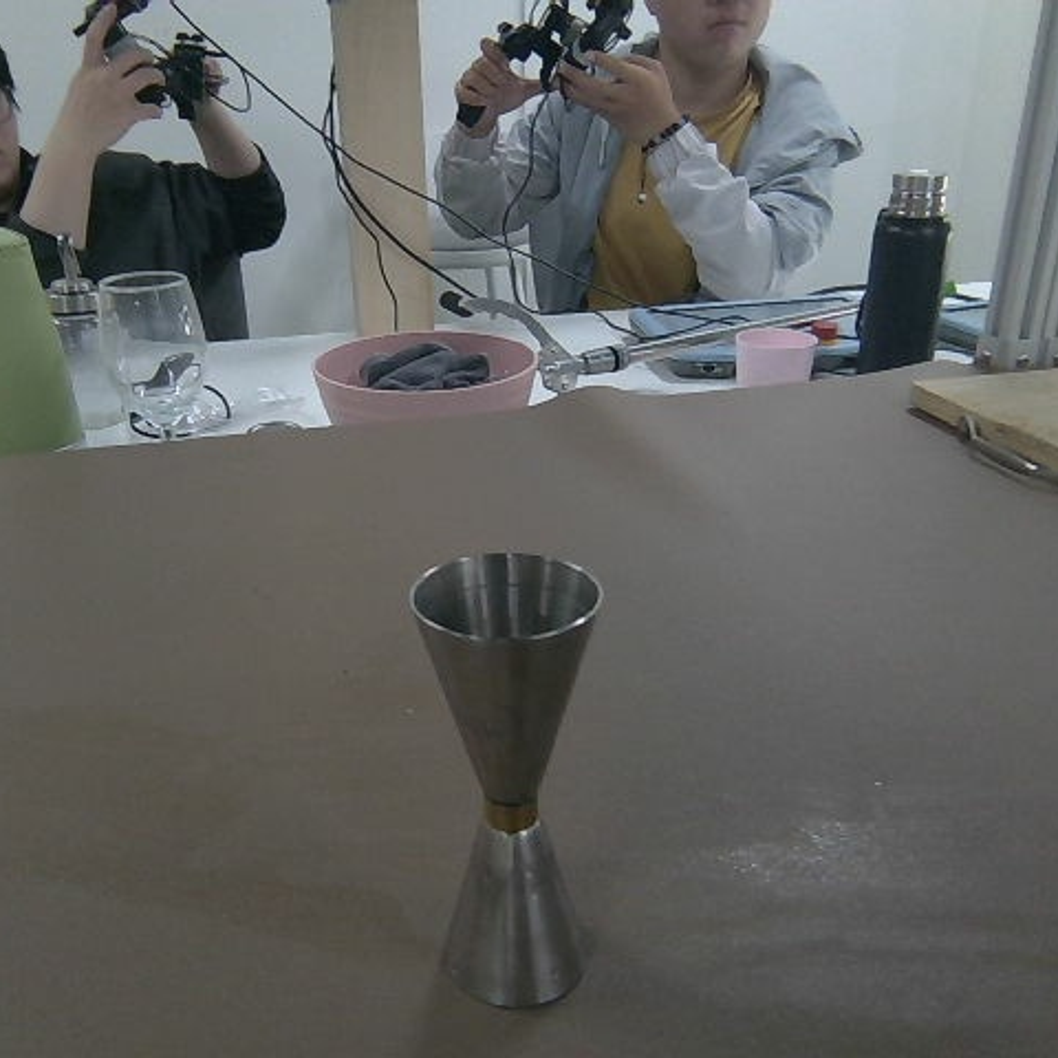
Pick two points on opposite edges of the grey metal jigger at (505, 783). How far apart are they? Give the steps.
Physical size ≈ 12.4 cm
Endpoints: (505, 554), (505, 1006)
Size in the image = 1006 - 554 = 452 px
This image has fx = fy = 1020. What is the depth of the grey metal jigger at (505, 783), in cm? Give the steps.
Distance = focal length × physical size / size in the image = 1020 × 12.4 / 452 = 28.0 cm
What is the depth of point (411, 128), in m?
1.210
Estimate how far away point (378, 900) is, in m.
0.317
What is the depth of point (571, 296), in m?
1.663
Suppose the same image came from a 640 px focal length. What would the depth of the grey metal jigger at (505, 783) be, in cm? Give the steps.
Distance = focal length × physical size / size in the image = 640 × 12.4 / 452 = 17.6 cm
